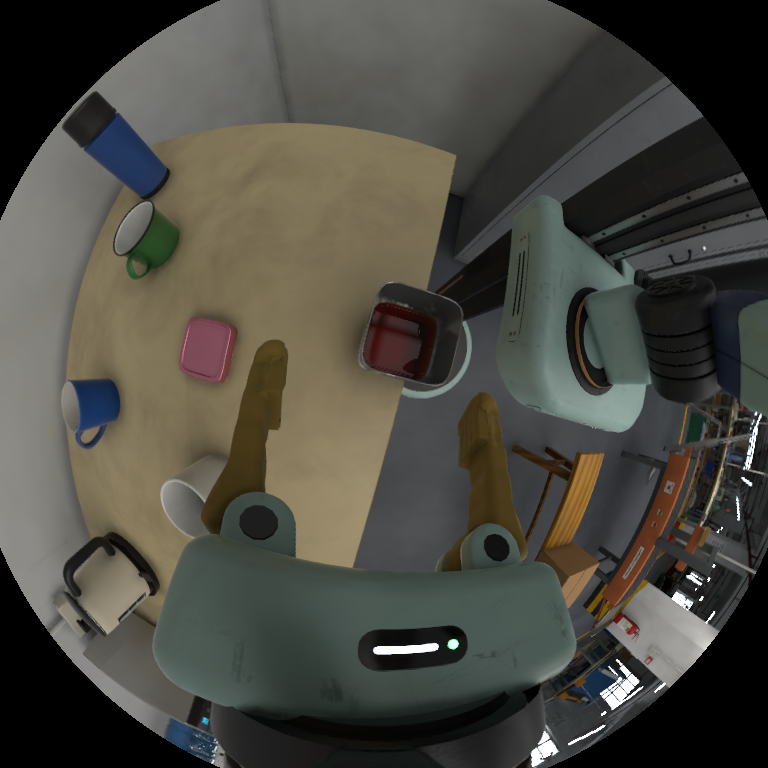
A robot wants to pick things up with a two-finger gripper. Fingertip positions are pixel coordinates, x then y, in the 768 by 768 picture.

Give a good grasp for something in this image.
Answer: [[200, 382], [222, 317]]

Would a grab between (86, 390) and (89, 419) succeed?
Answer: No

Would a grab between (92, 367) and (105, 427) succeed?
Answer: No

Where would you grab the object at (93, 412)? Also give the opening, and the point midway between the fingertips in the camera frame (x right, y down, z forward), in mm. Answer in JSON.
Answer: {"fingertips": [[80, 375], [88, 433]], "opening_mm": 90, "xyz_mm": [-462, 32, 182]}

